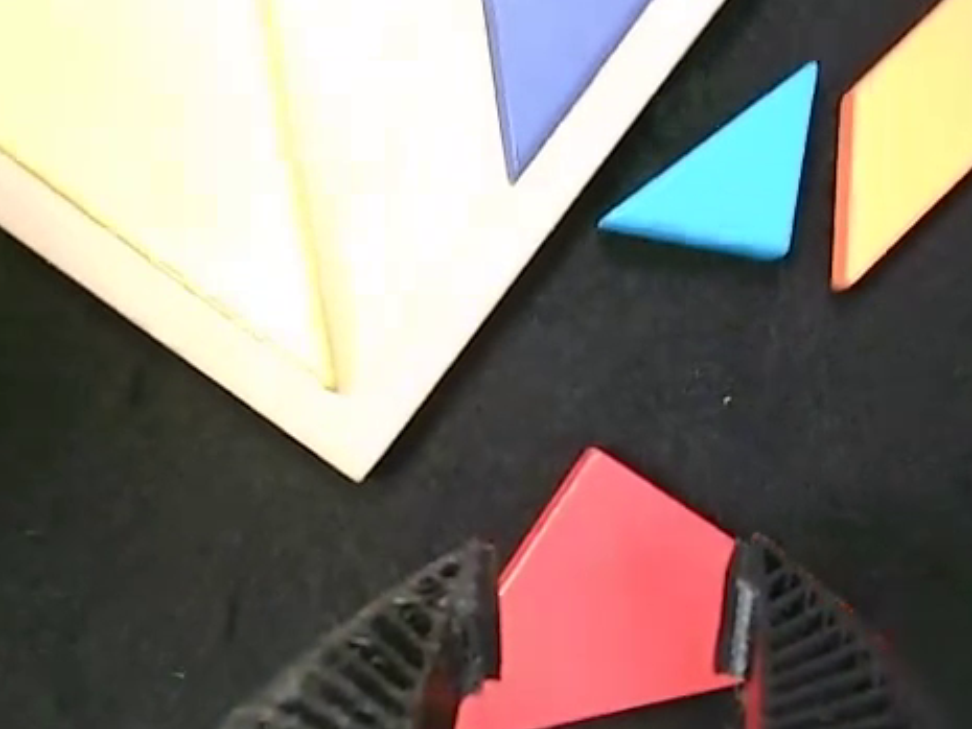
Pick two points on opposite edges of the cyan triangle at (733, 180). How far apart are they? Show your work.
True size ≈ 2.5 cm
Edges: (703, 141), (788, 252)
Size in the image = √((788 − 703)² + (252 − 141)²) = 140 px
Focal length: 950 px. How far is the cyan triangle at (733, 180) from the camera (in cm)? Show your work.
Distance from the camera = focal length × true size ÷ size in the image = 950 × 2.5 ÷ 140 = 17.0 cm
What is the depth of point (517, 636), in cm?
17.4
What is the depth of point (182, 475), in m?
0.171
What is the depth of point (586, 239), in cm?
17.4
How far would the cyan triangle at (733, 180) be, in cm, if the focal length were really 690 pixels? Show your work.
Distance from the camera = focal length × true size ÷ size in the image = 690 × 2.5 ÷ 140 = 12.3 cm
